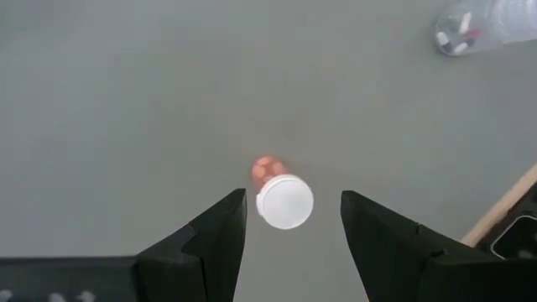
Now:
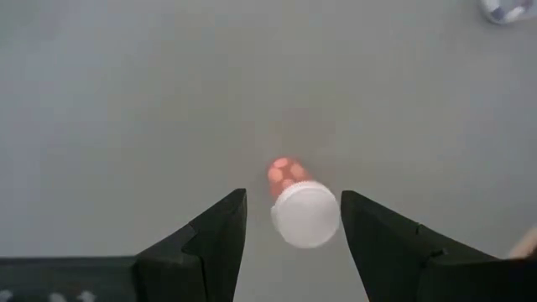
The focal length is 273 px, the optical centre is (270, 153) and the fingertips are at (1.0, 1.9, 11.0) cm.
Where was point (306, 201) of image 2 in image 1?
[285, 190]
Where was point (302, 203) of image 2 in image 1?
[282, 192]
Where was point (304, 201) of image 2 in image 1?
[283, 190]
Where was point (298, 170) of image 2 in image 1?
[278, 166]
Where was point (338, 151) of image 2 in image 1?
[313, 153]
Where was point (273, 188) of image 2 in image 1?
[257, 183]
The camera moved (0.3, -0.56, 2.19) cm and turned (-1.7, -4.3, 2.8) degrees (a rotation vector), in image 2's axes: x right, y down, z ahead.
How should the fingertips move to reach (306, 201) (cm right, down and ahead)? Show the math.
Same point in image 1: (285, 190)
Lens distortion: small
Corrected for the turn = (285, 190) rotated by (1.7, 4.3, -2.8) degrees = (307, 181)
Disparity in y = 181 − 201 = -20 px
Pixels from centre = 181 − 153 = 28 px
Depth = (focal length × move down − pixels from centre × move ahead) ÷ disparity = (273 × (-0.56) − 28 × 2.19) ÷ (-20) = (-152.88 − 61.32) ÷ (-20) = -214.2 ÷ (-20) = 10.7 cm
Right of the camera = (x − centre x) × depth ÷ focal length = (306 − 270) × 10.7 ÷ 273 = 1.4 cm
Down from the camera = (y − centre y) × depth ÷ focal length = (201 − 153) × 10.7 ÷ 273 = 1.9 cm
From the fingertips = (right, down, depth) − fingertips = (1.4, 1.9, 10.7) − (1.0, 1.9, 11.0) = (0.4, 0.0, -0.3) cm
Would closing now pinch that exact spot? yes
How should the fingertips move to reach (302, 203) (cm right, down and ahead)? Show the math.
Same point in image 1: (282, 192)
Lens distortion: small
Corrected for the turn = (282, 192) rotated by (1.7, 4.3, -2.8) degrees = (304, 183)
Disparity in y = 183 − 203 = -20 px
Pixels from centre = 183 − 153 = 30 px
Depth = (focal length × move down − pixels from centre × move ahead) ÷ disparity = (273 × (-0.56) − 30 × 2.19) ÷ (-20) = (-152.88 − 65.7) ÷ (-20) = -218.58 ÷ (-20) = 10.9 cm
Right of the camera = (x − centre x) × depth ÷ focal length = (302 − 270) × 10.9 ÷ 273 = 1.3 cm
Down from the camera = (y − centre y) × depth ÷ focal length = (203 − 153) × 10.9 ÷ 273 = 2.0 cm
From the fingertips = (right, down, depth) − fingertips = (1.3, 2.0, 10.9) − (1.0, 1.9, 11.0) = (0.3, 0.1, -0.1) cm
Would closing now pinch that exact spot? yes
